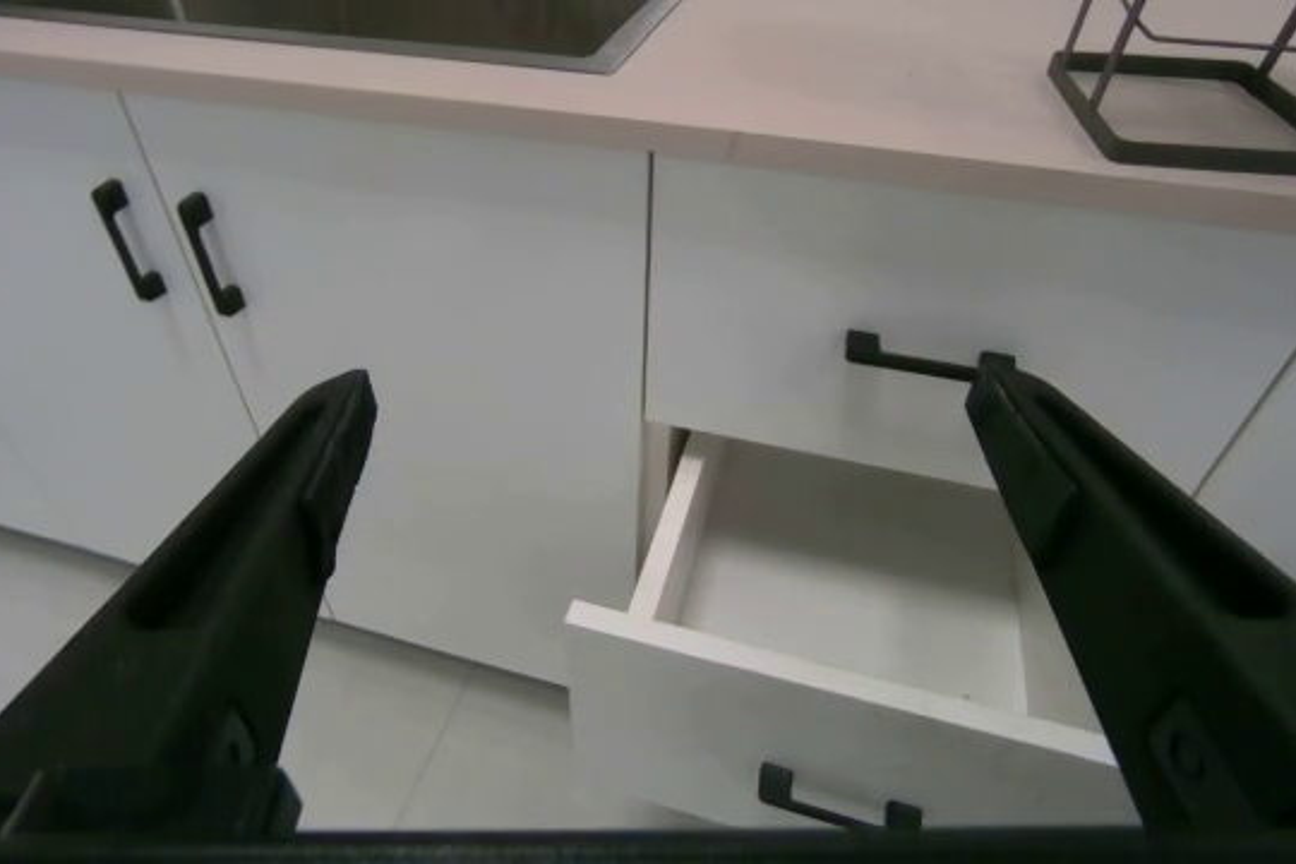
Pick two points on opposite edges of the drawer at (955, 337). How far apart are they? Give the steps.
Actual size: about 36.9 cm
Edge pixels: (651, 300), (1272, 377)
Size in pixels = sqrt((1272 - 651)^2 + (377 - 300)^2) = 626 px
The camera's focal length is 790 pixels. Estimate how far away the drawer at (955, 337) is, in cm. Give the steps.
Distance = focal length * actual size / size in pixels = 790 * 36.9 / 626 = 46.6 cm
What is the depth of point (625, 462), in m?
0.634
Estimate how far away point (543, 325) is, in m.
0.569
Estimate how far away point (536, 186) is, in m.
0.499
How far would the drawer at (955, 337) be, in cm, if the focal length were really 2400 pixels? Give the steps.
Distance = focal length * actual size / size in pixels = 2400 * 36.9 / 626 = 141.5 cm
